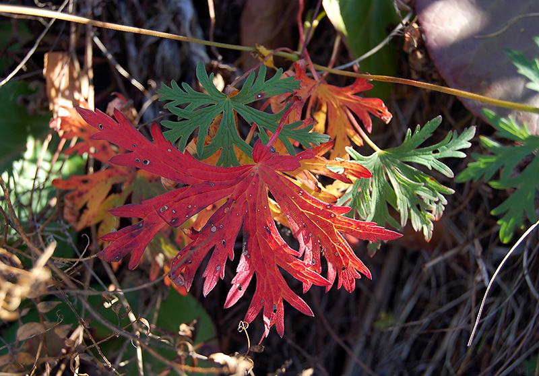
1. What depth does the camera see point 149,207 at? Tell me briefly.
14.1 cm, roughly.
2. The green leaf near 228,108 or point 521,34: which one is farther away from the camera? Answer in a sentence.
Point 521,34 is deeper.
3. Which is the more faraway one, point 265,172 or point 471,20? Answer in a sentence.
The farther one is point 471,20.
